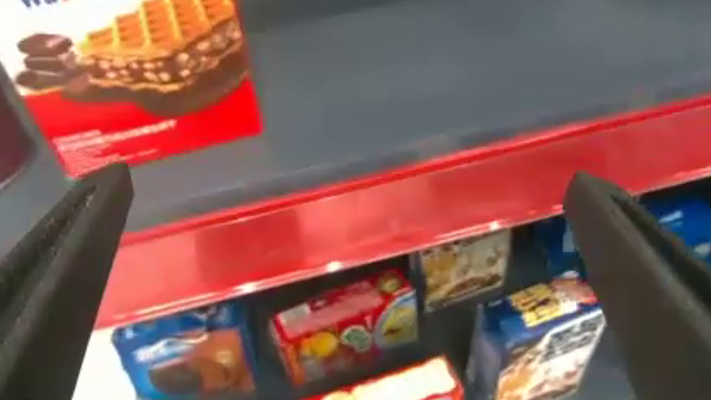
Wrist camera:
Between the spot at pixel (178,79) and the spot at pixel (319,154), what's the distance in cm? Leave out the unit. 6.2
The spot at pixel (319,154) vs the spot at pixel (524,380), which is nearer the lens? spot at pixel (319,154)
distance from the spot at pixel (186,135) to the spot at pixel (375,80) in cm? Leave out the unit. 9.1
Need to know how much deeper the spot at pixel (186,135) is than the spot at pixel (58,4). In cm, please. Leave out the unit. 4.4
